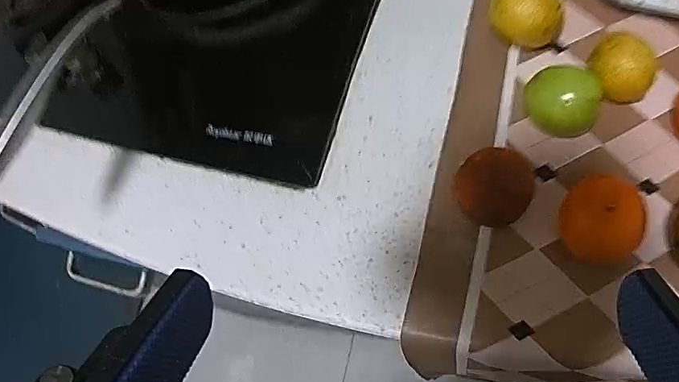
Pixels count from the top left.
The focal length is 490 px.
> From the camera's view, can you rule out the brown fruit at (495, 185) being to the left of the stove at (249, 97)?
yes
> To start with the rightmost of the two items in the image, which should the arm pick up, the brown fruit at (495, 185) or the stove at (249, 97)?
the brown fruit
